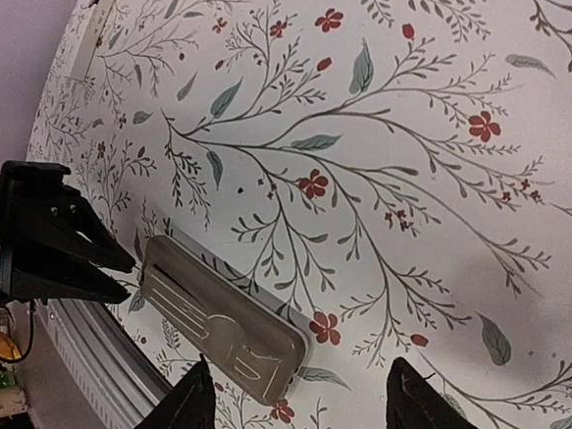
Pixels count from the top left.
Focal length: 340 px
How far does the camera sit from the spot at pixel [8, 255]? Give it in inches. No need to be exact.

6

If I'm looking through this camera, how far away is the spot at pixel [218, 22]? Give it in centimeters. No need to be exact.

22

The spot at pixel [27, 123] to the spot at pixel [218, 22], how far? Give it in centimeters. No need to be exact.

52

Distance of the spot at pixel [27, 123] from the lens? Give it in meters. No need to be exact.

0.49

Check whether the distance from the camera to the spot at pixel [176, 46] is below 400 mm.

Yes.

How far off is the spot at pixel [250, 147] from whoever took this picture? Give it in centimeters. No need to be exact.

19

